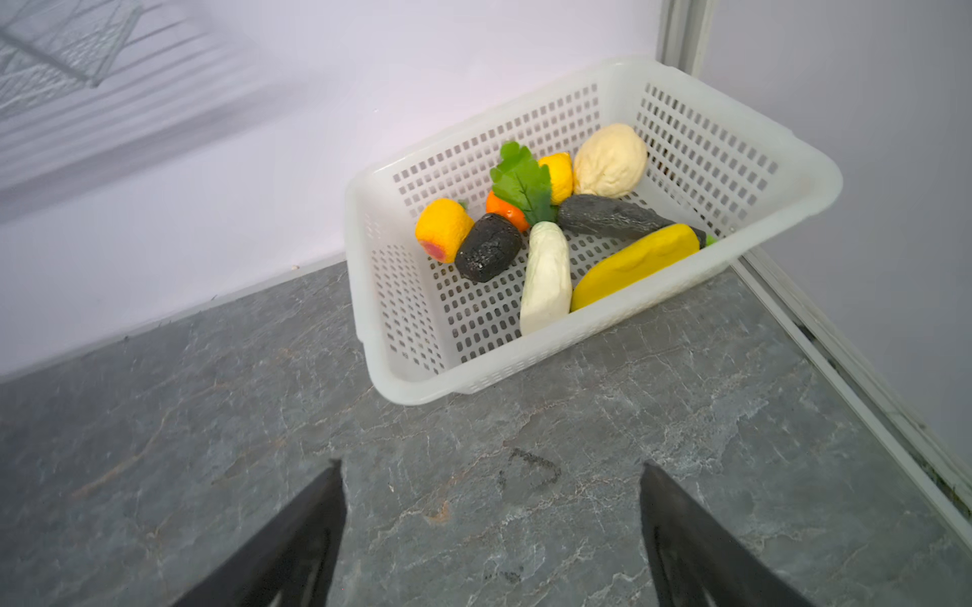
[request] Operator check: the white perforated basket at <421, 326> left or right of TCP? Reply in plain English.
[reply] My answer: left.
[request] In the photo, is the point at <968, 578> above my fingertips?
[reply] No.
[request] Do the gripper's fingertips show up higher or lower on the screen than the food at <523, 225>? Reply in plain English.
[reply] The gripper's fingertips are lower in the image.
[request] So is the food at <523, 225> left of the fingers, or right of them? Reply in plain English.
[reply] Pretty sure it's right.
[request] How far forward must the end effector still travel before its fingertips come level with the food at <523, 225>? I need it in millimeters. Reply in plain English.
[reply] Still 295 mm.
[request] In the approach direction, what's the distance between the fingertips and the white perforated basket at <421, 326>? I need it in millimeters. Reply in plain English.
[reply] Around 210 mm forward.
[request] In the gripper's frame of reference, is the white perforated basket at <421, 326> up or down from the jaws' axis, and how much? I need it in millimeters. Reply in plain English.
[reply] It's 82 mm down in the gripper's frame.
